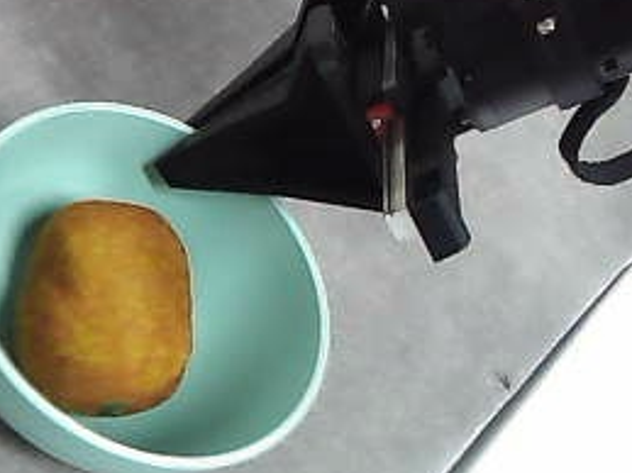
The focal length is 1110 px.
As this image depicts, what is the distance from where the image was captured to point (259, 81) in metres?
0.359

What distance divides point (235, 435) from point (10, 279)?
88 millimetres

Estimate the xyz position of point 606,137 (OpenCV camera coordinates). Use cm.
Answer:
(14.8, -4.9, 59.6)

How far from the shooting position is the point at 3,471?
12.87 inches

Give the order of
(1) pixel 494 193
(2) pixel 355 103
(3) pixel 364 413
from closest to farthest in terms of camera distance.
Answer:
(2) pixel 355 103, (3) pixel 364 413, (1) pixel 494 193

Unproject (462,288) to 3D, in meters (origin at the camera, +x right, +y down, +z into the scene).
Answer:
(0.062, 0.023, 0.480)

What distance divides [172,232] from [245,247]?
2.9cm

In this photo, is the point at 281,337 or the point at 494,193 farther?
the point at 494,193

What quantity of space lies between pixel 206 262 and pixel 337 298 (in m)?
0.077

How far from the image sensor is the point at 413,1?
1.064ft

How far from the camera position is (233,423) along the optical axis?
0.339 metres

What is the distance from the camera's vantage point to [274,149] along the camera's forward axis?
34.5cm

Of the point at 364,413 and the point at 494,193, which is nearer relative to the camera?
the point at 364,413

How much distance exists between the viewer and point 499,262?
501mm

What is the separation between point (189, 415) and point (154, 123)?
9.4cm

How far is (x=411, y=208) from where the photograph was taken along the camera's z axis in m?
0.325

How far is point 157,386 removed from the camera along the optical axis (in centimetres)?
32.8
